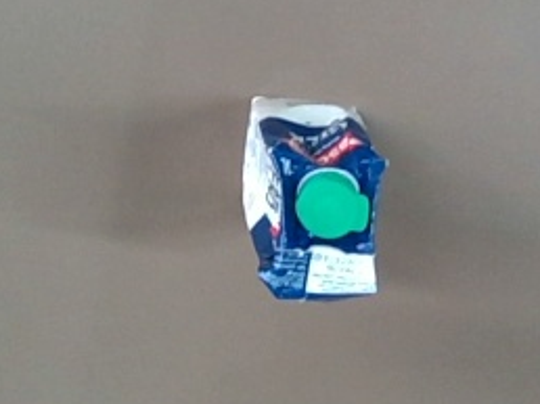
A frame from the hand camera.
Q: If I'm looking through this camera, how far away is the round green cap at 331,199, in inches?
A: Roughly 15.5 inches.
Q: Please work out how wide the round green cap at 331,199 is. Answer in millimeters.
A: Somewhere near 36 millimeters.
